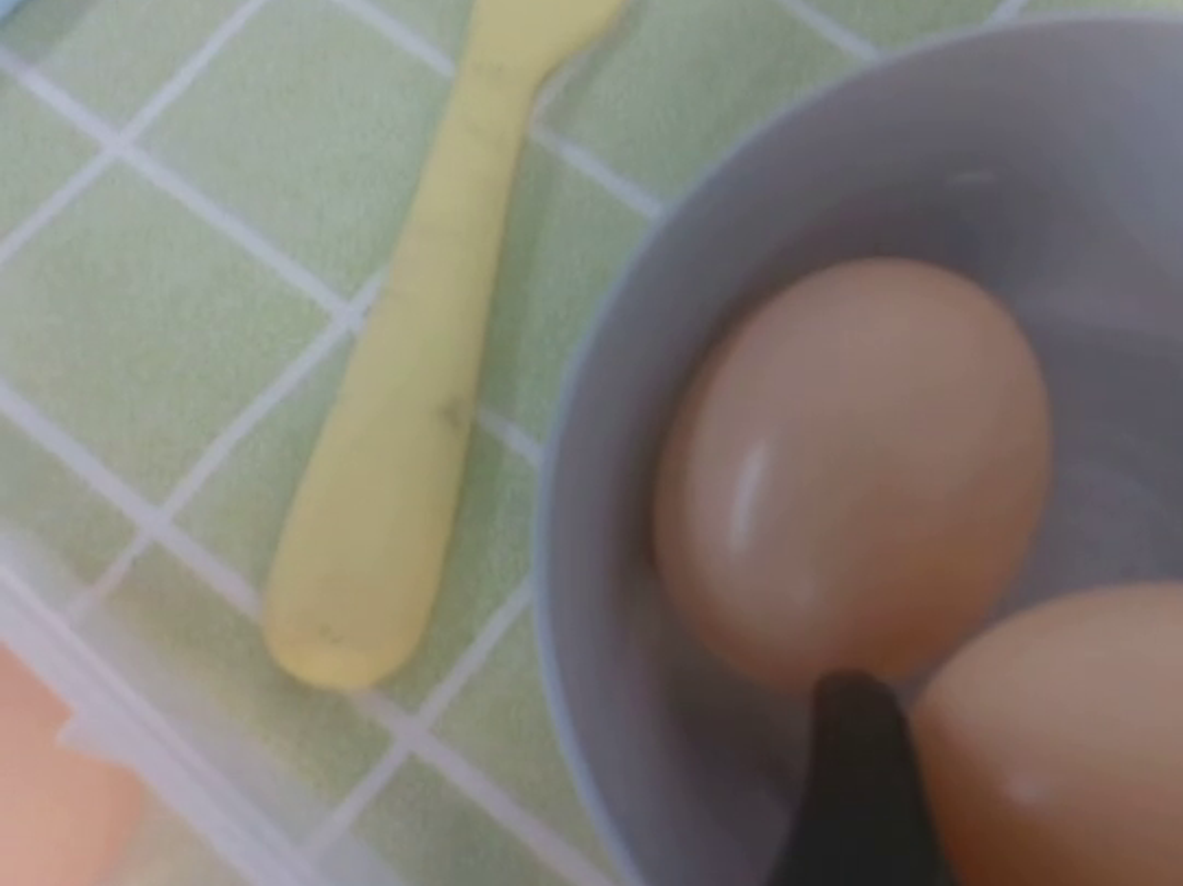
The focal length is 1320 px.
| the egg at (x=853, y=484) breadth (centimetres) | 4 |
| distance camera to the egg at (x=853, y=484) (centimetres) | 14 |
